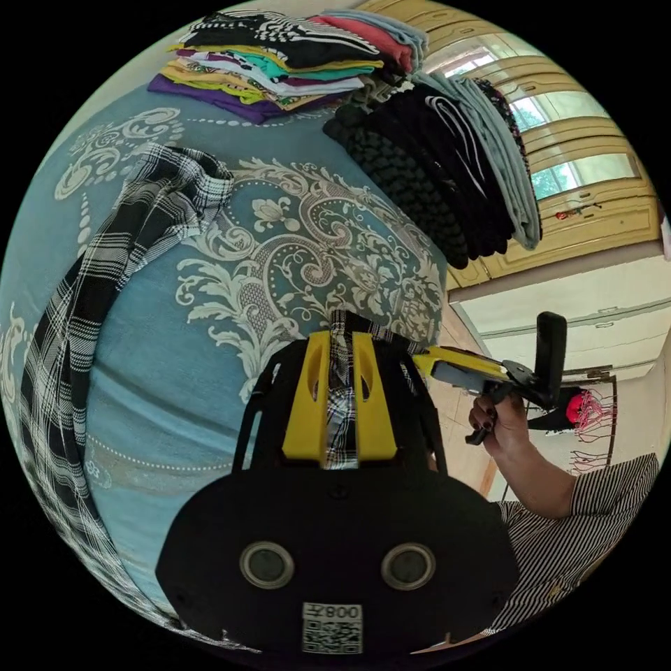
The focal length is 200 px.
camera-to-spot at (412, 493) distance = 4.4cm
distant one of the spot at (472, 294), the spot at (342, 207) = the spot at (472, 294)
depth to the spot at (391, 491) = 4.6cm
